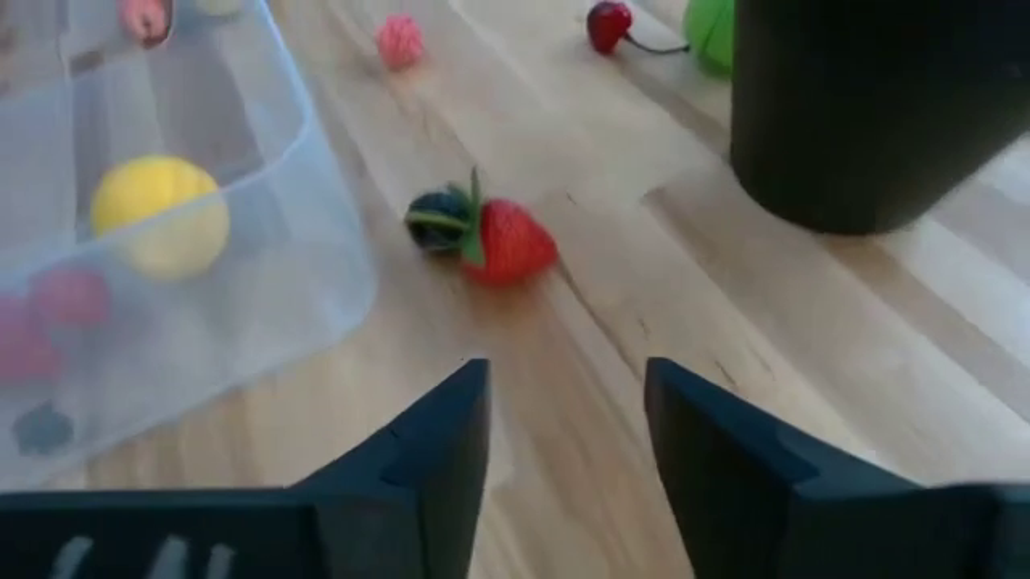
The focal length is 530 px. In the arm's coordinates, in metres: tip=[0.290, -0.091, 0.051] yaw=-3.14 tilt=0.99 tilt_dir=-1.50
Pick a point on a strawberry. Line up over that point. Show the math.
Strawberry: at (488, 232)
Spot straight below the gripper: (582, 475)
Offset right in the picture ≈ -0.029 m
Offset up in the picture ≈ 0.082 m
Picture right, in the arm's axes = (cos(yaw), sin(yaw)) = (cos(-3.14), sin(-3.14)) = (-1.000, -0.002)
Picture up, in the arm's axes = (-sin(yaw), cos(yaw)) = (0.002, -1.000)
Move = offset right × picture right + offset up × picture up = -0.029 × (-1.000, -0.002) + 0.082 × (0.002, -1.000) = (0.029, -0.082) m
New position = tip + move = (0.290, -0.091) + (0.029, -0.082) = (0.319, -0.173) m
Length of the move = √(0.029² + (-0.082)²) = 0.087 m
Lined up already (within 0.02 m)? 0.087 ≥ 0.02, so no
